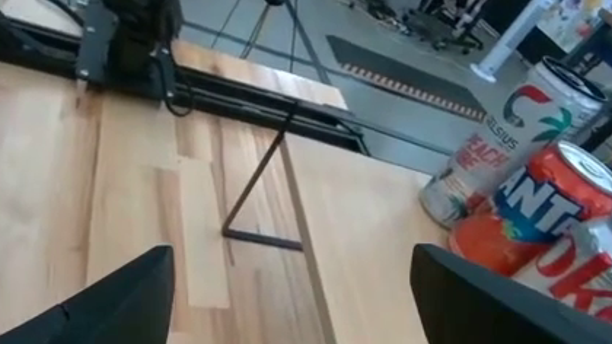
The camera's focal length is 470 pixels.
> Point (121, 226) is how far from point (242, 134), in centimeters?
25.2 cm
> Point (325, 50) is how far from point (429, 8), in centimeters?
177.0 cm
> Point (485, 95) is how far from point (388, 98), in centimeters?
140.2 cm
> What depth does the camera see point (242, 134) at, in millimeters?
655 mm
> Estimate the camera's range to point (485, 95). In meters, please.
4.157 m
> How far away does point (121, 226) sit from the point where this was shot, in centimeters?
44.5 cm
